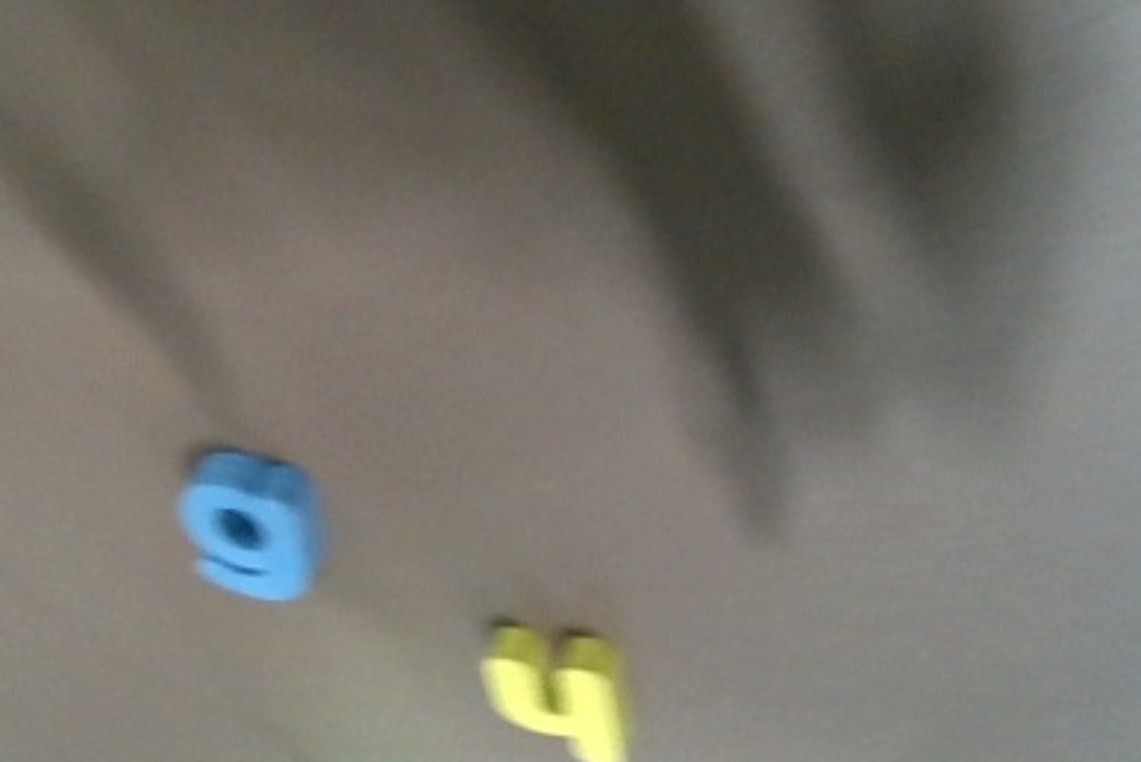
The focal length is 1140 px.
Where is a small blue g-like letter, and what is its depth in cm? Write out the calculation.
Pixel: (251, 510)
Endpoints: (177, 506), (322, 544)
Size in the image = sqrt((322 - 177)^2 + (544 - 506)^2) = 150 px
True size ≈ 2.7 cm
Depth = focal length * true size / size in the image = 1140 * 2.7 / 150 = 20.5 cm
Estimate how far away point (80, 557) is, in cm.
24.4
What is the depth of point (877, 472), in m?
0.165
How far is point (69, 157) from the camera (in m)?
0.164
